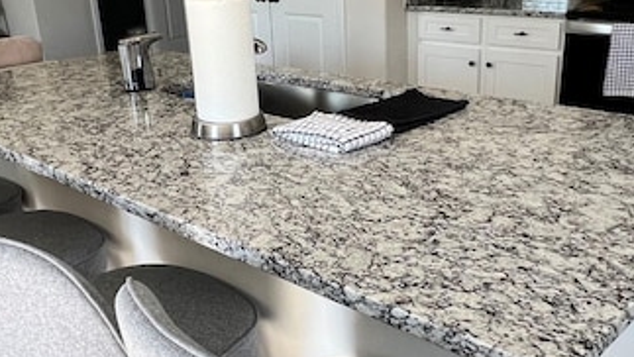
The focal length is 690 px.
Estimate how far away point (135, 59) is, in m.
1.993
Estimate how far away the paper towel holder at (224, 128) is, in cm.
149.2
